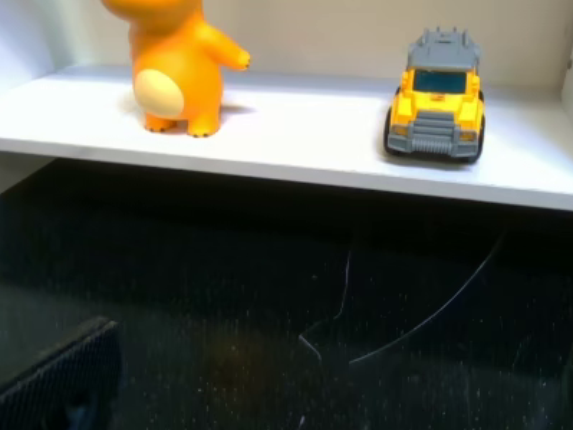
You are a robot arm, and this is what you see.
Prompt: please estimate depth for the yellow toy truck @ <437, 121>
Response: 28.0 cm or so.

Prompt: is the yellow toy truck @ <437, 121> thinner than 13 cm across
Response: Yes.

